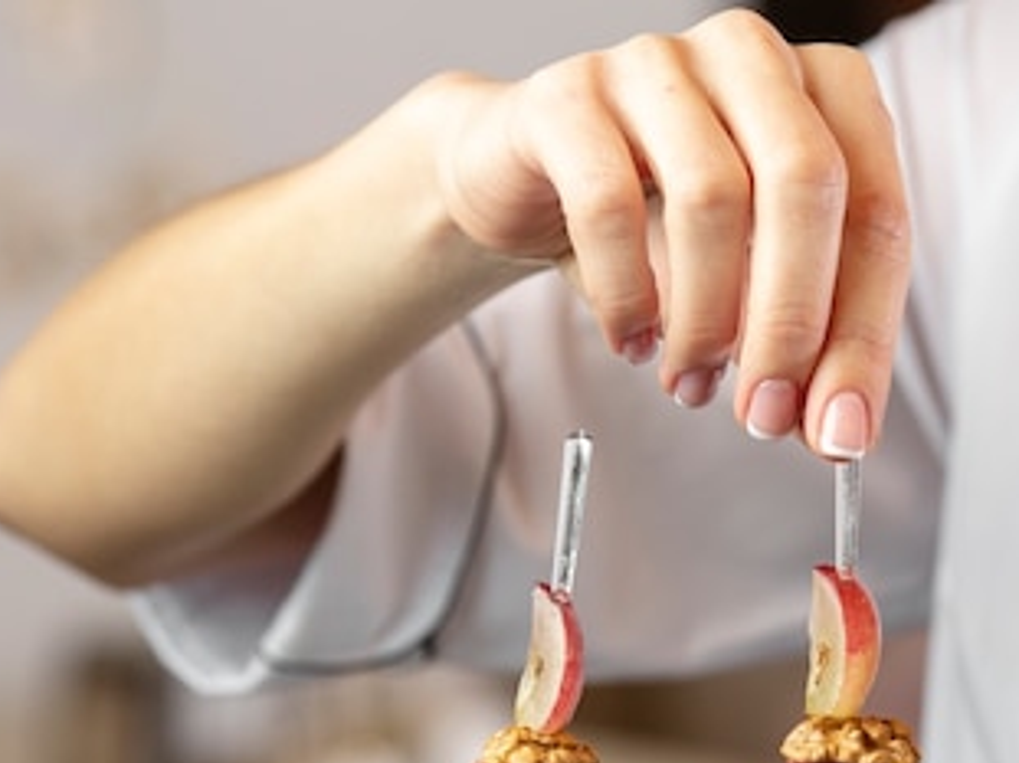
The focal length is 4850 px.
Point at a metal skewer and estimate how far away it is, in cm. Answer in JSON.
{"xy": [568, 512], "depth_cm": 97.4}
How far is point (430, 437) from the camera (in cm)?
118.3
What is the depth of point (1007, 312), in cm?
119.8
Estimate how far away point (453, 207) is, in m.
1.01
